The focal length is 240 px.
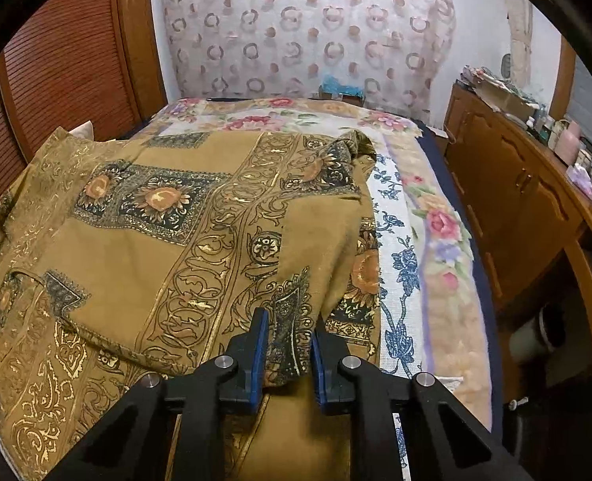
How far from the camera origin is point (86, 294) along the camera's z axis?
0.123 m

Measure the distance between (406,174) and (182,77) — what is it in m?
2.033

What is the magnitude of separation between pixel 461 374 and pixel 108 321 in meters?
0.526

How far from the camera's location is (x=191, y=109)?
3.721ft

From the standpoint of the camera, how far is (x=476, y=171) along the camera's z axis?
1.160 m

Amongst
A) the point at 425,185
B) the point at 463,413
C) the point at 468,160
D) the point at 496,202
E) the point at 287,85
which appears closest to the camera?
the point at 463,413

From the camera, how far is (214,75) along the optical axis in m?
1.642

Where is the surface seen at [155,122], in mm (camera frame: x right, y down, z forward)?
(-736, -644, 1058)

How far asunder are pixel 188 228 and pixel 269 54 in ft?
6.306

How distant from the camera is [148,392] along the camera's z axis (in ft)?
0.173

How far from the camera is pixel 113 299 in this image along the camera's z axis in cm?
12.4

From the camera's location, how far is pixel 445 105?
4.770 ft

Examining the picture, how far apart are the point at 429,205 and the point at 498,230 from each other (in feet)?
2.257

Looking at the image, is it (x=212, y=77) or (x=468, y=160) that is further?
(x=212, y=77)

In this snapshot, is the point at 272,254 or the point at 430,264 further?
the point at 430,264

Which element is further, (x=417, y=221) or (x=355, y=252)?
(x=417, y=221)

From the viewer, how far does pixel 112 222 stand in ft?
0.563

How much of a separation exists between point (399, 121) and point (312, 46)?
0.952 metres

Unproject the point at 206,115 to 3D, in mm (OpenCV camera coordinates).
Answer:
(-455, -655, 1114)

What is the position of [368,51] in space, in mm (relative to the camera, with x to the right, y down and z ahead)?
(526, -1352, 1328)

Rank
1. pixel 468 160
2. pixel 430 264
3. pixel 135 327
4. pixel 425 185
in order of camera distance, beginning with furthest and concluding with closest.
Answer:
pixel 468 160 > pixel 425 185 > pixel 430 264 > pixel 135 327

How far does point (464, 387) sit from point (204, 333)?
47.5 centimetres

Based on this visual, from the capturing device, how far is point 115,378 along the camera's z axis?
0.095 meters
